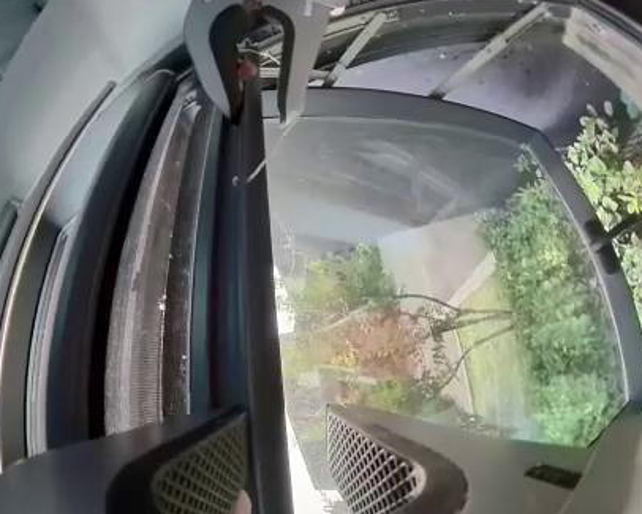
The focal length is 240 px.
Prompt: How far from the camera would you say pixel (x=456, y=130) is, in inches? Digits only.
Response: 18.9

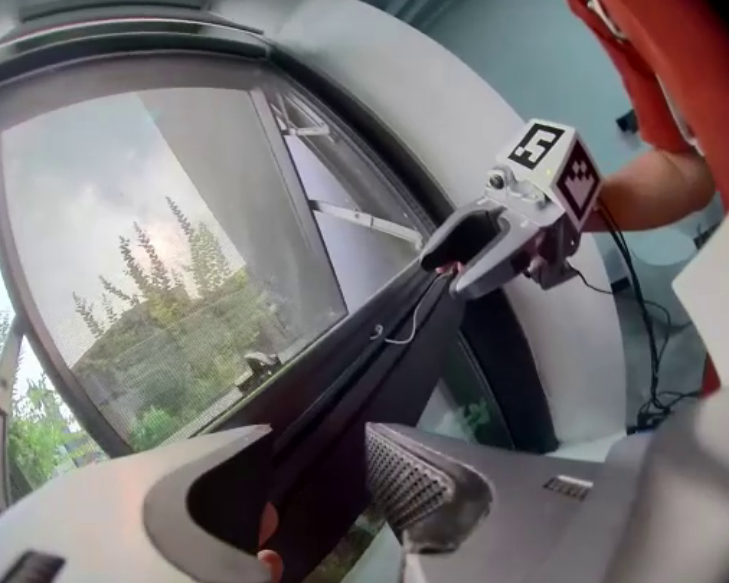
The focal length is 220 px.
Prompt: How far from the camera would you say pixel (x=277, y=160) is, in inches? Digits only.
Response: 21.6

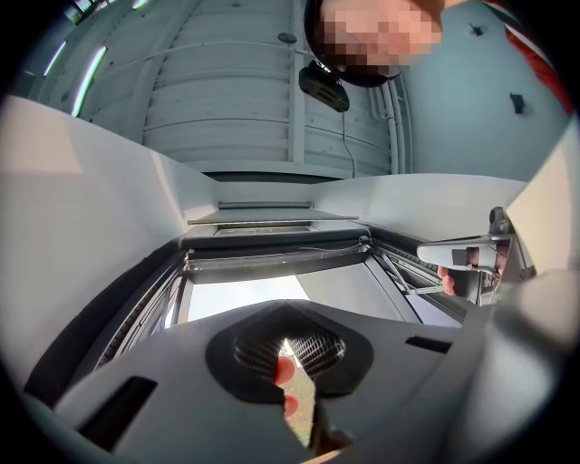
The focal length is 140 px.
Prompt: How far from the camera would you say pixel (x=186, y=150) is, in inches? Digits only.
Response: 42.5

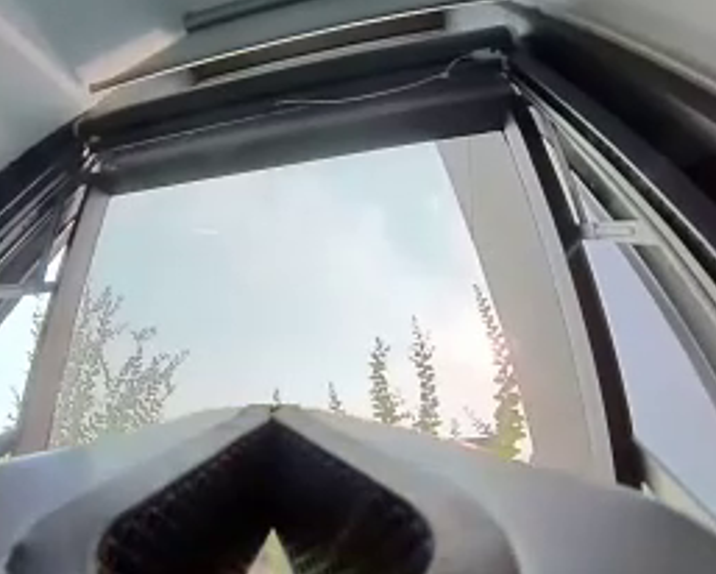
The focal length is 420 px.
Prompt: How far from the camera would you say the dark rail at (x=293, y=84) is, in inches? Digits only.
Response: 21.0

